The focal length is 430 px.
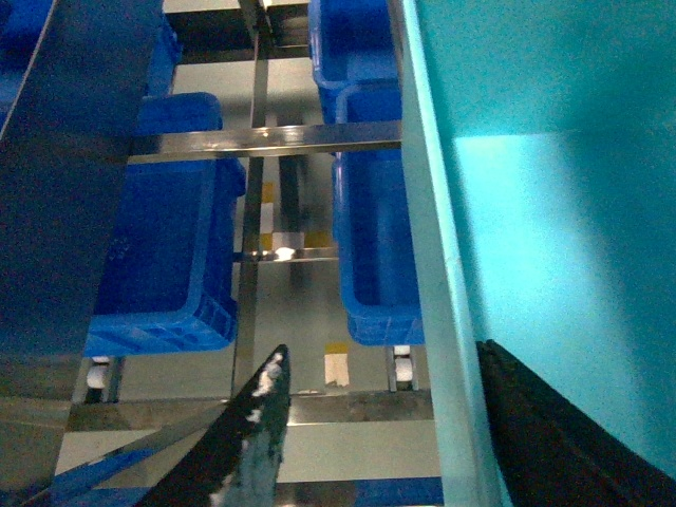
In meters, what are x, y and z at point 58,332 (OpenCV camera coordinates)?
(-0.149, 0.036, 0.225)

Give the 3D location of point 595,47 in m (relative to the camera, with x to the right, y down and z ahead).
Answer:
(0.107, -0.093, 0.185)

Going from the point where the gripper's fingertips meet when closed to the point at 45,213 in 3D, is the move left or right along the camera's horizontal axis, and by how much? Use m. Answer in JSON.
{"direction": "left", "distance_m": 0.160}

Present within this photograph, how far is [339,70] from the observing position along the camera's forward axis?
731mm

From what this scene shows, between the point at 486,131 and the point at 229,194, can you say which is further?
the point at 229,194

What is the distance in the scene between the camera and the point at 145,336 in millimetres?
513

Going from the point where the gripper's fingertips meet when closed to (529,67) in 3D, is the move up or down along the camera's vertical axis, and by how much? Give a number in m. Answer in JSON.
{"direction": "up", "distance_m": 0.104}

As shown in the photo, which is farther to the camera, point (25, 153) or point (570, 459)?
point (25, 153)

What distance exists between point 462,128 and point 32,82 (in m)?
0.212

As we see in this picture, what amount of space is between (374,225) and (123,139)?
0.405 metres

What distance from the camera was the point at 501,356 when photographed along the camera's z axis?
0.287ft

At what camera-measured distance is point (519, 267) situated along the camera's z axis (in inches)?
7.52

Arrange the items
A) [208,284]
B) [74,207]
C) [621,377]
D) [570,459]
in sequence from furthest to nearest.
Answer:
1. [208,284]
2. [74,207]
3. [621,377]
4. [570,459]

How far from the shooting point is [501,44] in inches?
6.66

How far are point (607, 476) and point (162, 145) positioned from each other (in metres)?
0.330

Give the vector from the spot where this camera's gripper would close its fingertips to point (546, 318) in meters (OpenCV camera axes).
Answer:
(0.077, 0.001, 0.083)

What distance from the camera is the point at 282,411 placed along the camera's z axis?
89 millimetres

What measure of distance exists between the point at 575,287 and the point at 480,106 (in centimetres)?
9.1

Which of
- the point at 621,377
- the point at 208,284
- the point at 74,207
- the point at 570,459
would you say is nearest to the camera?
the point at 570,459

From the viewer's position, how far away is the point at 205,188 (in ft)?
1.716

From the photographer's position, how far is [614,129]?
22.6 cm

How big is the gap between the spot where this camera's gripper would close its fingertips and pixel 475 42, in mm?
132

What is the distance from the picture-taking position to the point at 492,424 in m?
0.089

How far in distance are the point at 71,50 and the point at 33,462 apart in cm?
22.1

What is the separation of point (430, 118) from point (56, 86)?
0.741 ft

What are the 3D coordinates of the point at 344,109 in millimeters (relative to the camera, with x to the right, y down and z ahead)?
(-1, -207, 579)
